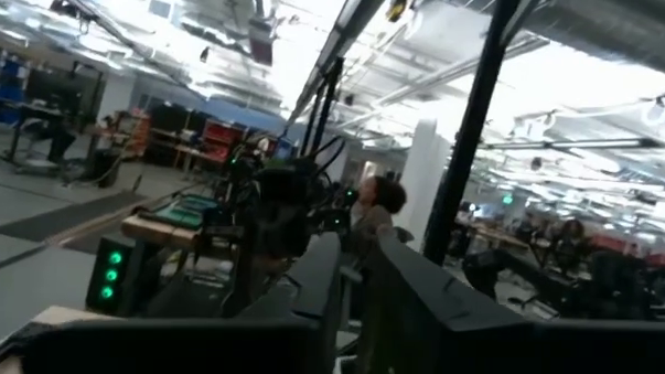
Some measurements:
In this picture, how far from the camera is the spot at (120, 124) (metres)? Just the number.
5.80
How far away from the viewer does the spot at (517, 226) sit (metres)? Just the number.
5.24
is the spot at (353, 140) further away than 3 m from cam
Yes.
Where along the depth axis is the spot at (585, 210), counting from the camera (metres)? Just the number.
4.86
what is distance of the spot at (470, 309) to the camera
[metres] Just the number.
0.06
Give me the range from the camera to the spot at (437, 253). [metres] Just the number.
0.73
